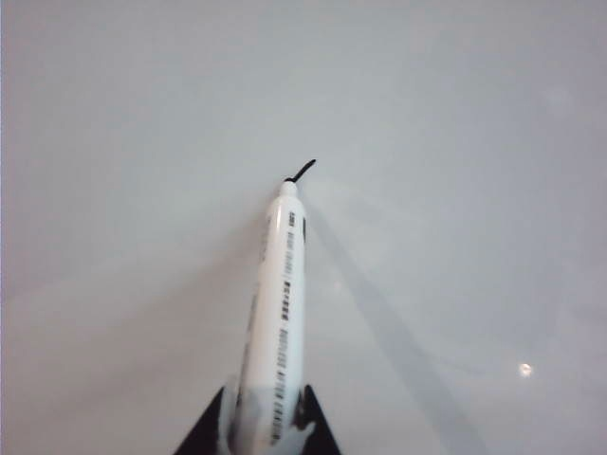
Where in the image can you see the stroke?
(301,171)

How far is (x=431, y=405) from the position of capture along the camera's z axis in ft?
0.59

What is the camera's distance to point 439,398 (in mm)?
177

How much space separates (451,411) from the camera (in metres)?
0.18

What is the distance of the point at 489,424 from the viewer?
0.563 feet

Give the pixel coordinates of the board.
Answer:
(474, 141)

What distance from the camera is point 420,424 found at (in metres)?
0.18

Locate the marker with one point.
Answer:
(280, 313)
